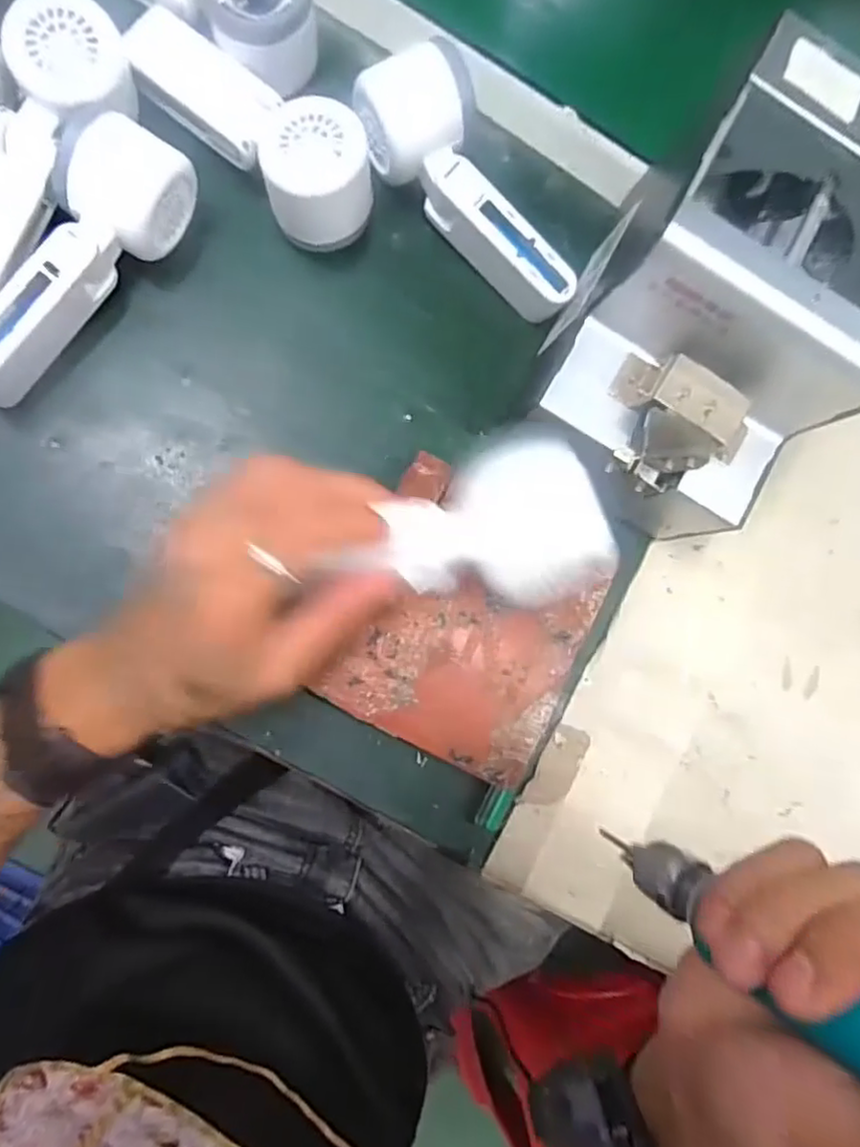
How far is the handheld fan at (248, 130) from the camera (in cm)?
35.7
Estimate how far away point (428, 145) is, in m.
0.34
